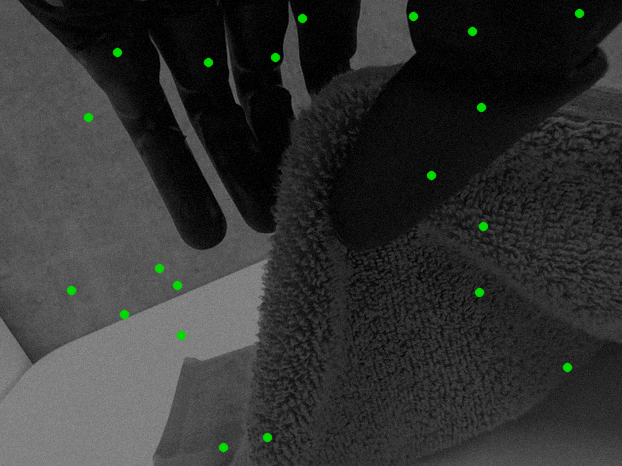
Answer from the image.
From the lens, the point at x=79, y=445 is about 0.382 m away.
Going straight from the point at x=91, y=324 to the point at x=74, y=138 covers 0.295 m.
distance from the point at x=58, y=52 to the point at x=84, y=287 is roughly 0.350 m
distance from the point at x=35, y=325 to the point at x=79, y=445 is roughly 0.303 m
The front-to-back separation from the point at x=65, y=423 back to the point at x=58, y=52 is 0.119 m.
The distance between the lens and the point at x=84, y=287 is 0.606 m.
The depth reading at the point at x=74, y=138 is 0.560 m.
